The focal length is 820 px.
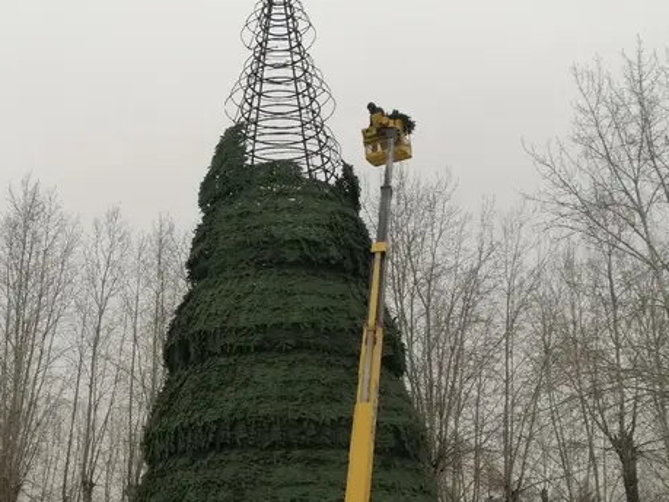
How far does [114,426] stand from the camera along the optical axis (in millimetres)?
33215

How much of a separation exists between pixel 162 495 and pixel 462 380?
13.0 meters

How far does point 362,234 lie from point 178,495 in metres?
7.41

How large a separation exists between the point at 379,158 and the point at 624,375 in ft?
21.1

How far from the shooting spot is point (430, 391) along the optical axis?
25855 mm

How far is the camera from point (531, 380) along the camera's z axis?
27.6 metres

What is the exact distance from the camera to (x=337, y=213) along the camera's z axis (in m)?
19.0

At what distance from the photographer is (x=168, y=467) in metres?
16.6

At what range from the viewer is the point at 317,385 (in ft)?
53.5

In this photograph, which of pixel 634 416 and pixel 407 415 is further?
pixel 634 416

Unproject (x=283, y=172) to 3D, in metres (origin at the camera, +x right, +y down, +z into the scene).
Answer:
(-1.22, -1.85, 19.49)

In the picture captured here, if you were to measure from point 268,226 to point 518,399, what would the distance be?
1384cm

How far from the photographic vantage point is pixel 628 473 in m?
26.3

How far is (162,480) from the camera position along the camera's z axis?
1643 centimetres

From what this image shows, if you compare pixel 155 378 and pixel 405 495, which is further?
pixel 155 378

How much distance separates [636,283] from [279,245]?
7559 millimetres

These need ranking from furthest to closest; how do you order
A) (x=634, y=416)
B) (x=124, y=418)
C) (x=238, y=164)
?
(x=124, y=418) → (x=634, y=416) → (x=238, y=164)

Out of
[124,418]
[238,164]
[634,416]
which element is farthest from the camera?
[124,418]

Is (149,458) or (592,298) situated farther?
(592,298)

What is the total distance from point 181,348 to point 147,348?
13.8 m

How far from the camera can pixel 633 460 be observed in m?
26.1

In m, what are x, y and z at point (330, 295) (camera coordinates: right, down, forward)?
(-0.10, 0.96, 17.66)

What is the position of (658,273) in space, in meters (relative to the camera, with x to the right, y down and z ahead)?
(6.31, 0.46, 16.57)
